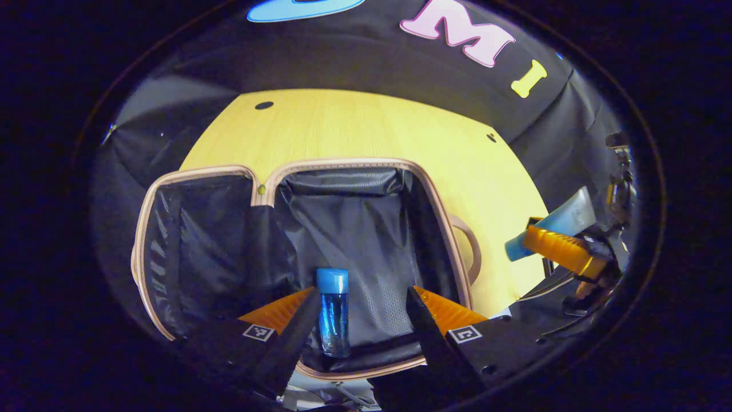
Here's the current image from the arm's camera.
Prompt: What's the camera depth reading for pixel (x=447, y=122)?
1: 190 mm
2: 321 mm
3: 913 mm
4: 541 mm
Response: 4

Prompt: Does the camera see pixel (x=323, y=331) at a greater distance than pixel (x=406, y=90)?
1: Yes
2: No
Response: 2

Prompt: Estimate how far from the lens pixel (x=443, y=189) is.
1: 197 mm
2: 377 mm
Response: 2

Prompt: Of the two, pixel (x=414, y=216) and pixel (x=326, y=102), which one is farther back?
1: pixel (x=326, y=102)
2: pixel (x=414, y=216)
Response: 1

